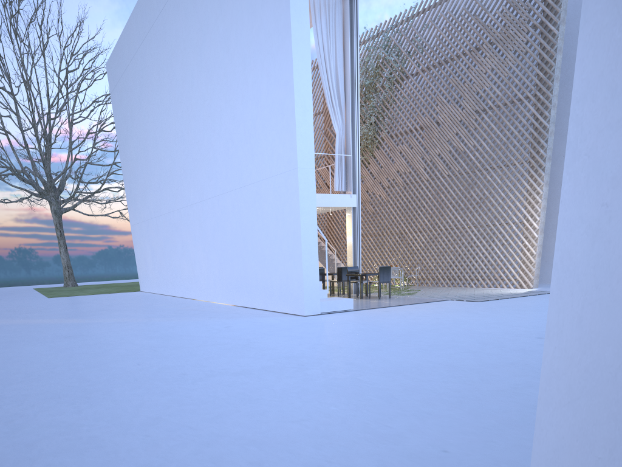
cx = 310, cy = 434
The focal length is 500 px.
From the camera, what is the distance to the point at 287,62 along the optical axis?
454cm

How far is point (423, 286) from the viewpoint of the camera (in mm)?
8597

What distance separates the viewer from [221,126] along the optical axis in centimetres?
601

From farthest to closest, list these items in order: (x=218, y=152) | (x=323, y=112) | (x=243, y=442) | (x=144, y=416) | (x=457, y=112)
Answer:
(x=323, y=112)
(x=457, y=112)
(x=218, y=152)
(x=144, y=416)
(x=243, y=442)

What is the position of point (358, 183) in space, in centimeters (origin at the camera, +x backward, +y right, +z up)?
(-722, 69, 362)

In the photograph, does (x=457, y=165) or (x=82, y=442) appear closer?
(x=82, y=442)

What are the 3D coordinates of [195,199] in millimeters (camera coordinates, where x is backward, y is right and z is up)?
(-7231, -1665, 3404)

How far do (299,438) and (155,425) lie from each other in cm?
61

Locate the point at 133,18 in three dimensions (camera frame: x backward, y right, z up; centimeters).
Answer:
(-796, -283, 662)

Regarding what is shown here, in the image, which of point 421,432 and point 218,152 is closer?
point 421,432

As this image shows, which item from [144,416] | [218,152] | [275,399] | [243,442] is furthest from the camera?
[218,152]

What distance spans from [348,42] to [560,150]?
11.4ft

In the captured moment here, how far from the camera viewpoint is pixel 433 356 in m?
2.98

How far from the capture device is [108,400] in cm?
235

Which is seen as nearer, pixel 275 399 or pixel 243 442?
pixel 243 442

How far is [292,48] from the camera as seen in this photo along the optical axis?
443 centimetres

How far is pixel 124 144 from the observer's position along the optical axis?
1002cm

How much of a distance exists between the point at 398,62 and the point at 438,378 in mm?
8105

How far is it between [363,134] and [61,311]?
614 centimetres

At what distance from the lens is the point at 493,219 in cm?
745

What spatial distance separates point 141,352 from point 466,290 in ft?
17.5

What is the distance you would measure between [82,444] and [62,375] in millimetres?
1377

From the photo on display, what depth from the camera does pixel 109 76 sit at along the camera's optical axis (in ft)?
32.6
